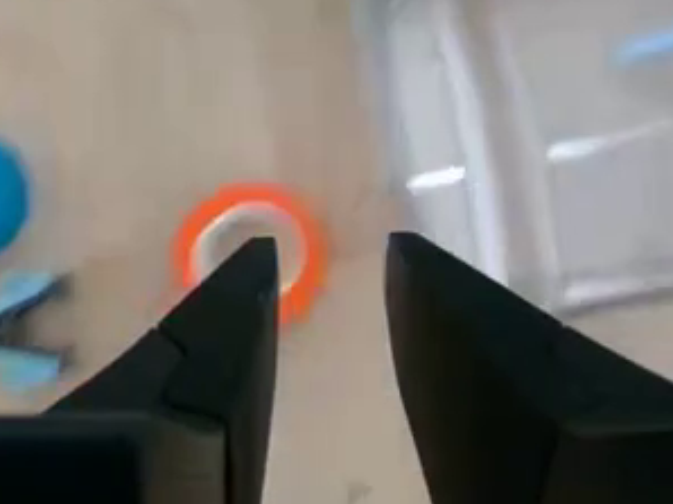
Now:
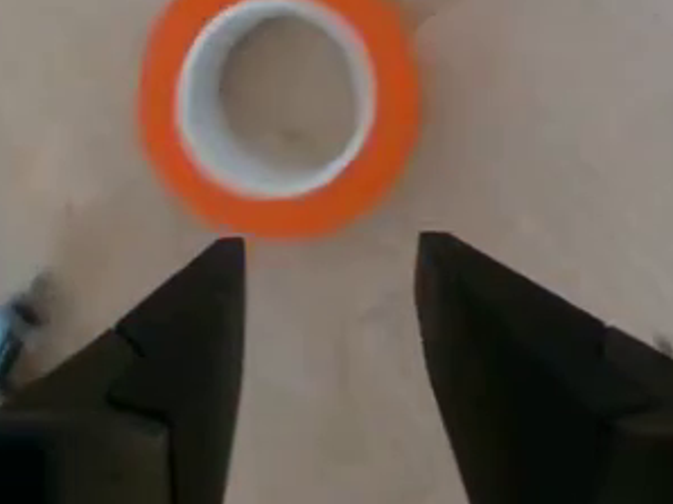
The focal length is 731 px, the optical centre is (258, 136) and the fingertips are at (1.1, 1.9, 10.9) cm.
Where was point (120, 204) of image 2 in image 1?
[137, 260]
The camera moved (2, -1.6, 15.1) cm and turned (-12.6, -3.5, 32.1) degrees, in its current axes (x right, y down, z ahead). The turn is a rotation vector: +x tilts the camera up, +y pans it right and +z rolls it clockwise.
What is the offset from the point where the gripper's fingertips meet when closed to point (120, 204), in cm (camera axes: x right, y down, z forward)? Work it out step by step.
Match in image 1: (137, 260)
Lens distortion: small
Corrected for the turn = (137, 260) rotated by (12.6, 3.5, -32.1) degrees = (221, 138)
Shift in x = 221 - 120 = 101 px
Pixels from centre = 221 - 258 = -37 px
Depth = (focal length * move right - pixels from centre * move ahead) / shift = (731 * 2 - (-37) * 15.1) / 101 = (1462 - (-558.7)) / 101 = 2020.7 / 101 = 20.0 cm
Right of the camera = (x - centre x) * depth / focal length = (120 - 258) * 20.0 / 731 = -3.8 cm
Down from the camera = (y - centre y) * depth / focal length = (204 - 136) * 20.0 / 731 = 1.9 cm
From the fingertips = (right, down, depth) - fingertips = (-3.8, 1.9, 20.0) - (1.1, 1.9, 10.9) = (-4.9, 0.0, 9.1) cm
Is that point where the fingertips would close? no
